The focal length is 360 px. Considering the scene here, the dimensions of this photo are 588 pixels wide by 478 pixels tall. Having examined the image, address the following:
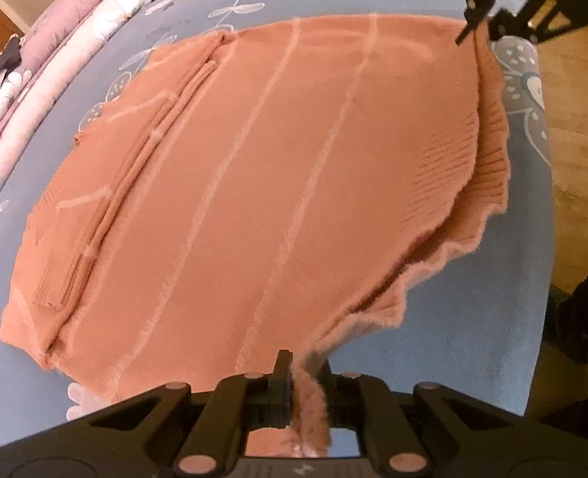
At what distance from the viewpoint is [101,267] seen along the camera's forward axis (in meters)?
0.310

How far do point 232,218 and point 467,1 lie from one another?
0.263m

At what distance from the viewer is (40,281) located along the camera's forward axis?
33.1 centimetres

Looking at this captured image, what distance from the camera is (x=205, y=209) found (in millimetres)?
293

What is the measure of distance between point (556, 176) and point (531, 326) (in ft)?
2.534

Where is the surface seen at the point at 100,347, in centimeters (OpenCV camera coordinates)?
(-16.7, 8.9, 26.6)

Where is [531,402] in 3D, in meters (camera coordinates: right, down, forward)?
(0.426, 0.282, 0.489)

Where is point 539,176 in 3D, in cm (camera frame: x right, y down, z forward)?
(17.3, -4.9, 21.1)

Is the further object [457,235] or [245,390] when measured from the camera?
[457,235]

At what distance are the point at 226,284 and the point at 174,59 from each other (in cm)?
36.8

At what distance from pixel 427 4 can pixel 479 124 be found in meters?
0.254

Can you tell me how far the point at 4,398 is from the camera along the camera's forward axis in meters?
0.312

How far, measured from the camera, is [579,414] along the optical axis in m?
0.364

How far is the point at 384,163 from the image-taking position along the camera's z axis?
252mm

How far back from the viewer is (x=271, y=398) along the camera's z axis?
0.097m

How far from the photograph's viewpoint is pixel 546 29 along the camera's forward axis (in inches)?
7.33

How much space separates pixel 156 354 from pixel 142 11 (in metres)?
0.996

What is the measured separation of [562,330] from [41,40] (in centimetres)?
128.4

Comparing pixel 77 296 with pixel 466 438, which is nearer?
pixel 466 438

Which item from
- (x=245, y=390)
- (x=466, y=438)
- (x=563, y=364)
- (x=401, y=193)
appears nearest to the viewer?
(x=466, y=438)

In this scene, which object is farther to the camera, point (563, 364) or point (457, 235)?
point (563, 364)

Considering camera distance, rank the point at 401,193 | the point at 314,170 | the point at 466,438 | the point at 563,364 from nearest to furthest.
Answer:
the point at 466,438 < the point at 401,193 < the point at 314,170 < the point at 563,364

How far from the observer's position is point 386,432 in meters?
0.067
